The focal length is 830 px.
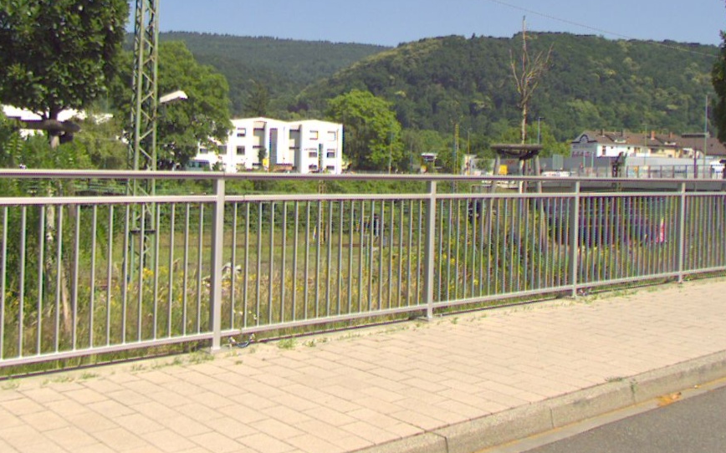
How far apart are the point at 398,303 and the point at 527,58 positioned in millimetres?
4990

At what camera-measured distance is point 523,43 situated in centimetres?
1190

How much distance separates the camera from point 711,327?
820cm

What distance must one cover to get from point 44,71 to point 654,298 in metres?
6.79

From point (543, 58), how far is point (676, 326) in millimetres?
5002

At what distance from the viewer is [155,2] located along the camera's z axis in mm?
21900

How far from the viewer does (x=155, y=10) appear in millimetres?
21949

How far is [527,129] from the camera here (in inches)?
480

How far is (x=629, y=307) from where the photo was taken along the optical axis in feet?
29.6

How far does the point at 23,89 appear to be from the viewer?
6.85 metres

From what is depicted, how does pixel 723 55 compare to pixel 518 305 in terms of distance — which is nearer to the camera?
pixel 518 305

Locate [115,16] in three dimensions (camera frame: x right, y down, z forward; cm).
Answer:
(-220, -180, 707)

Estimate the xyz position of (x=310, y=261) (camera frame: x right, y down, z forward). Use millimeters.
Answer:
(-448, 269, 6837)

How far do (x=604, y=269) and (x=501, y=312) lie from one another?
384 cm

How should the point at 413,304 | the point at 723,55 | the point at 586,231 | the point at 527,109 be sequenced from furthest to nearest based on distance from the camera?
the point at 723,55
the point at 527,109
the point at 586,231
the point at 413,304

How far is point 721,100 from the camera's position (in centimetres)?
1726

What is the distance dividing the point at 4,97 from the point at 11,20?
0.66 meters

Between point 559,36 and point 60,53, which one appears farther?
point 559,36

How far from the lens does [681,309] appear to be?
910 centimetres

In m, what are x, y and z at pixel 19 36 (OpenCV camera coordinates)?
(-2.97, -1.58, 6.76)

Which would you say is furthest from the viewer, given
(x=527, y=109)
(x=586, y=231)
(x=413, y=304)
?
(x=527, y=109)

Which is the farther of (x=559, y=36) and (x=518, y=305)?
(x=559, y=36)

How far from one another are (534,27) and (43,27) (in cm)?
724
